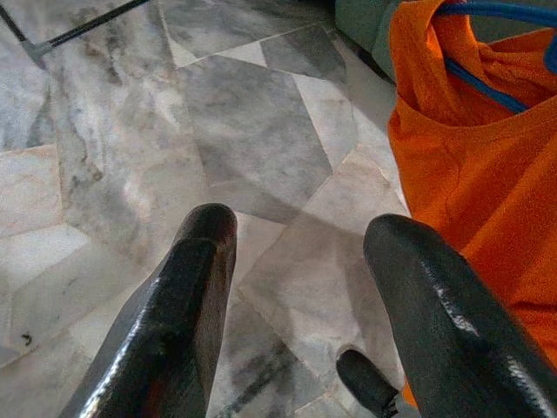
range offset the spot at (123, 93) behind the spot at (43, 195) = 5.2 inches
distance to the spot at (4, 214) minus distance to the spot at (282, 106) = -7.9 inches
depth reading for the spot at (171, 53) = 37.8 inches
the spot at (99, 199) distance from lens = 30.2 inches
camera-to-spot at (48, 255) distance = 27.8 inches
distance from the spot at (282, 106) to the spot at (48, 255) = 25.0 inches
